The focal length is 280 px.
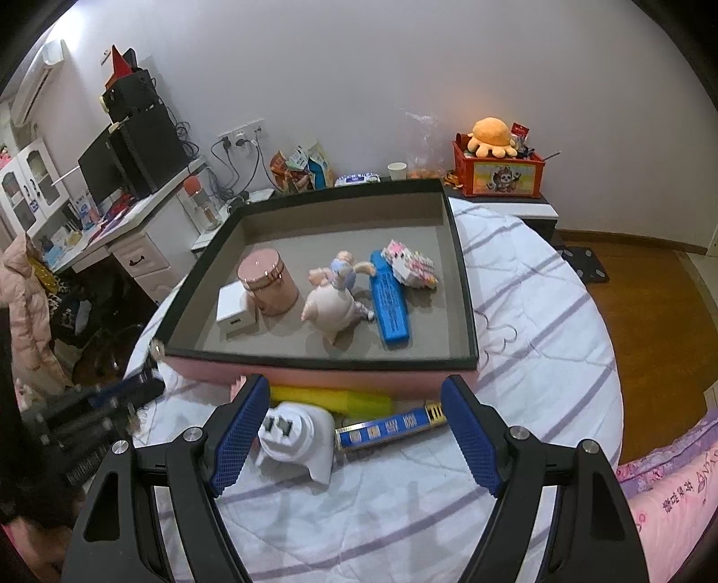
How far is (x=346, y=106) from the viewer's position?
88.8cm

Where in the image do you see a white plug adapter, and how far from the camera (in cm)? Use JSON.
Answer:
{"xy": [296, 442], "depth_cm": 14.7}

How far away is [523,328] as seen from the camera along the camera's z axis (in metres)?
0.208

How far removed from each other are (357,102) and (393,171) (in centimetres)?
32.9

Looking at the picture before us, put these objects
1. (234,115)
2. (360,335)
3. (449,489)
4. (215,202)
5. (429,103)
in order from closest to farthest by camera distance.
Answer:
(449,489) < (360,335) < (429,103) < (234,115) < (215,202)

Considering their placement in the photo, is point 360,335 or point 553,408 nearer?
point 553,408

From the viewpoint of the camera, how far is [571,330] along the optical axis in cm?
19.3

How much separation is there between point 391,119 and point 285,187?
534mm

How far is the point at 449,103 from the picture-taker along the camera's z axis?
81.6cm

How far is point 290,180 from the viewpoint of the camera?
1062mm

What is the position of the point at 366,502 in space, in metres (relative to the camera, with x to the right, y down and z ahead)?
(0.009, 0.132, 0.153)

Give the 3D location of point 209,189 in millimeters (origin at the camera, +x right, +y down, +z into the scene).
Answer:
(-717, -584, 1150)

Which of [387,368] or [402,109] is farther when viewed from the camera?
[402,109]

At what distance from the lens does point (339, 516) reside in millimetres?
149

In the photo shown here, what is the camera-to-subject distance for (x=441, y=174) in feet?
3.268

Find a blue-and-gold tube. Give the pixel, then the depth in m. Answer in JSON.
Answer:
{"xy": [386, 428], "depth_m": 0.171}

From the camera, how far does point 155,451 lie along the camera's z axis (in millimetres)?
64

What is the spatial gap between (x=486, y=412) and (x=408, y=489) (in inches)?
4.43

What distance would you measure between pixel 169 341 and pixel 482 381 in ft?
0.964
